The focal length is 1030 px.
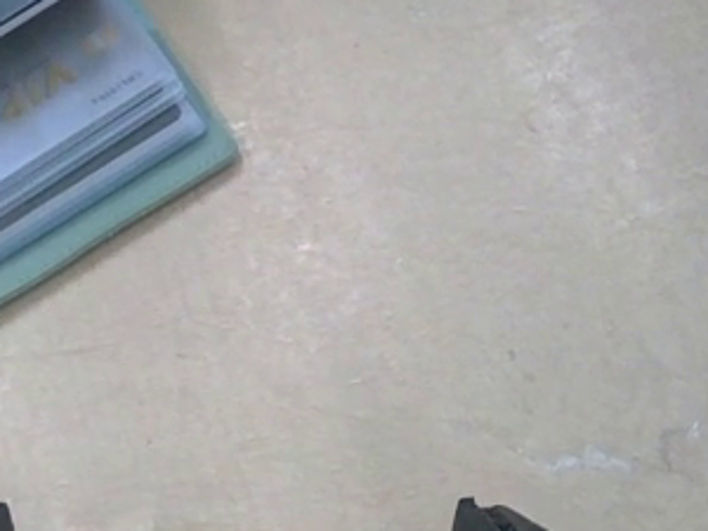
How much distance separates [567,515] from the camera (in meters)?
0.28

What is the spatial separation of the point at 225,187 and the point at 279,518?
0.10m

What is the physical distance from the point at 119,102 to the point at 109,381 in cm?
8.7

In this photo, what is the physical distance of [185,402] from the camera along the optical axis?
0.30 meters

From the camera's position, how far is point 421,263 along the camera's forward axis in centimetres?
31.1

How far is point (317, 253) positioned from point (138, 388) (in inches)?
2.68

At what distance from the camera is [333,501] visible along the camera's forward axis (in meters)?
0.29

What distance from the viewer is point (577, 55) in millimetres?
330

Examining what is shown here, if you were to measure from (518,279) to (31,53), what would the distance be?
17.0 cm

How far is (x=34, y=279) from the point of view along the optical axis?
0.31 metres

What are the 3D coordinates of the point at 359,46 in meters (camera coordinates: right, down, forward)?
(0.001, -0.071, 0.337)

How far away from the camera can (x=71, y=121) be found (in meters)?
0.32

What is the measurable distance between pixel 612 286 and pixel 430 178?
0.06m

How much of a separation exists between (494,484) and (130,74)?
16.7 cm

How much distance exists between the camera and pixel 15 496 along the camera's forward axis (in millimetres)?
295

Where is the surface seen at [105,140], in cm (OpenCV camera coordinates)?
(-7.8, -3.9, 31.4)

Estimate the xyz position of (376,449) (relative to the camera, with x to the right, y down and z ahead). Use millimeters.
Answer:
(6, 53, 293)

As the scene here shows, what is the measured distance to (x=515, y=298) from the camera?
306 mm
